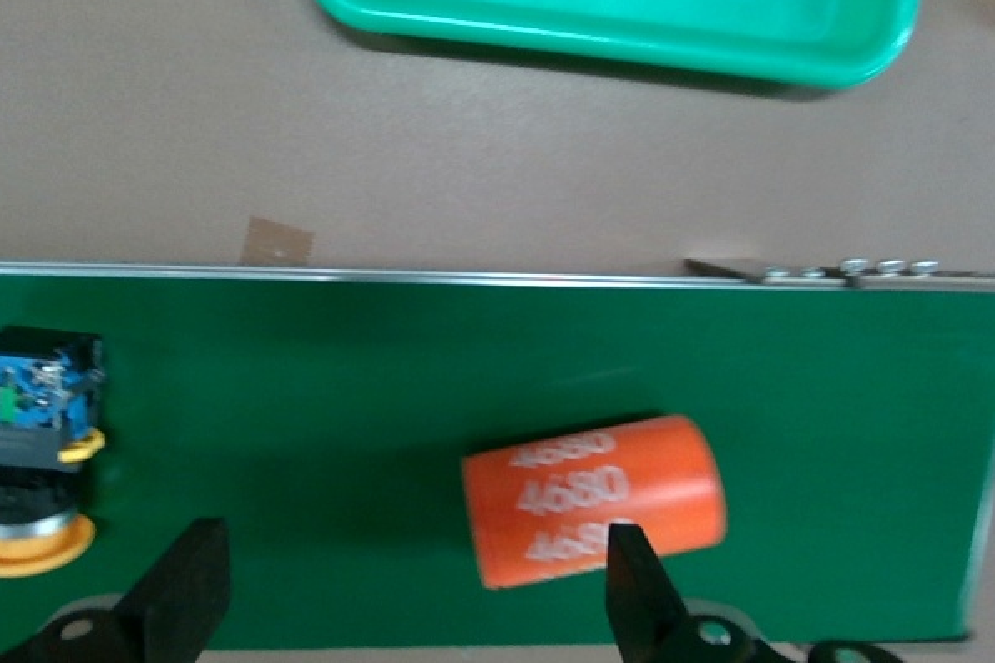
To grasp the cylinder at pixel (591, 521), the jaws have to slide right.
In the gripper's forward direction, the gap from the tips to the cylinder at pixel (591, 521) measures 4.6 cm.
